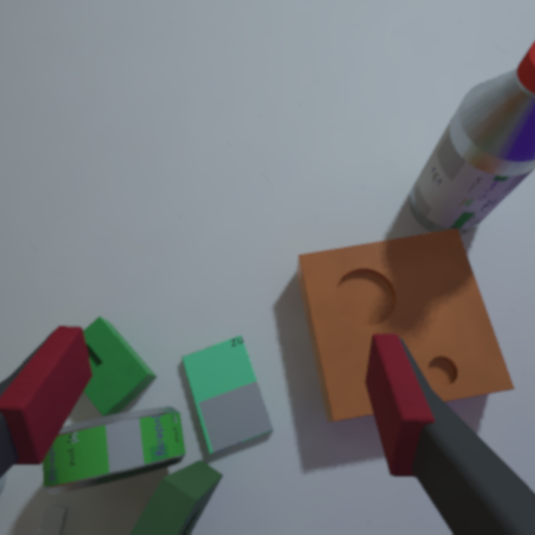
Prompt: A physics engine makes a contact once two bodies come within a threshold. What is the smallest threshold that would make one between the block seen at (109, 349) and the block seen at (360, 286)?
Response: 0.123 metres.

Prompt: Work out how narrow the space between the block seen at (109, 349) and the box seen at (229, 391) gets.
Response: 0.023 metres.

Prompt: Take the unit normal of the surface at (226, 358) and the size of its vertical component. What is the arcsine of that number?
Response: 90°.

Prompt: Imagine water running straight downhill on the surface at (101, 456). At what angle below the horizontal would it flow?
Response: 9°.

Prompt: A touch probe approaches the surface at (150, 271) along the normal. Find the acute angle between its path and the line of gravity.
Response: 0°.

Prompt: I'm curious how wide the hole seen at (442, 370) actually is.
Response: 0.020 metres.

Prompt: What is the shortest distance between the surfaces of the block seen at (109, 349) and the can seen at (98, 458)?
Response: 0.005 metres.

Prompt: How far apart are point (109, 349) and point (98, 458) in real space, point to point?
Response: 0.096 metres.

